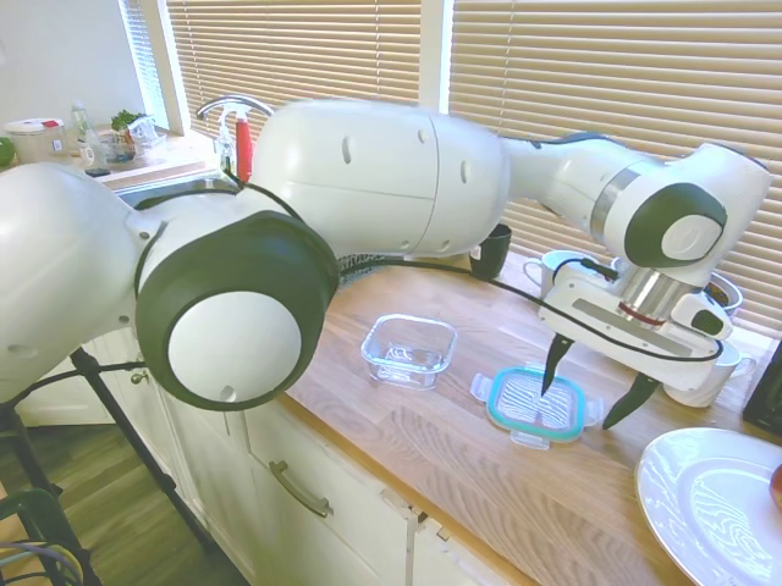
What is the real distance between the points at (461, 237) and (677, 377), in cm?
37.2
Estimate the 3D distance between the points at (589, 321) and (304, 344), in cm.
40.5
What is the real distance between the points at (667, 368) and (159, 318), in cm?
53.6
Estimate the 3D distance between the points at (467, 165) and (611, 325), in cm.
34.0
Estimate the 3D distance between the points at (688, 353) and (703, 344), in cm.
2.0
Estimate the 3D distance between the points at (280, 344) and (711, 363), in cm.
49.0
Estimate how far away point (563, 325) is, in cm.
57.5
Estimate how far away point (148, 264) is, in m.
0.28
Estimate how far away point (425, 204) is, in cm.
31.3
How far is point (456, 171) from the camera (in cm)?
31.0
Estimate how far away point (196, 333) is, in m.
0.24
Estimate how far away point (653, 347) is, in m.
0.54
